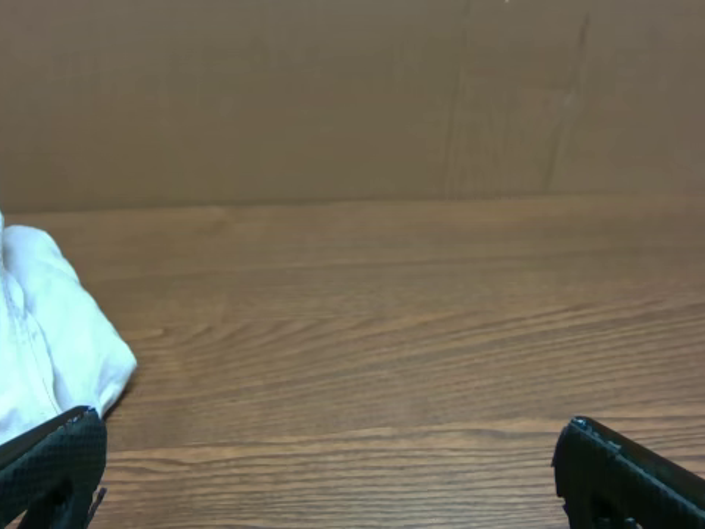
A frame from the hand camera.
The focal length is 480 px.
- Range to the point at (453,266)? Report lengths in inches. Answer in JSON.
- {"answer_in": 19.1}
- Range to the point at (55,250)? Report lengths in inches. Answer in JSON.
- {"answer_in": 15.9}
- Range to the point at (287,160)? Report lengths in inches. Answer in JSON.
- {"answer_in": 23.2}
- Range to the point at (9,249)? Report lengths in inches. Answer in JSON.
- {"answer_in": 15.3}
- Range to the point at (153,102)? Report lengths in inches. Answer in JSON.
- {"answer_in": 21.1}
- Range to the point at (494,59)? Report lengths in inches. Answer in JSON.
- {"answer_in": 22.0}
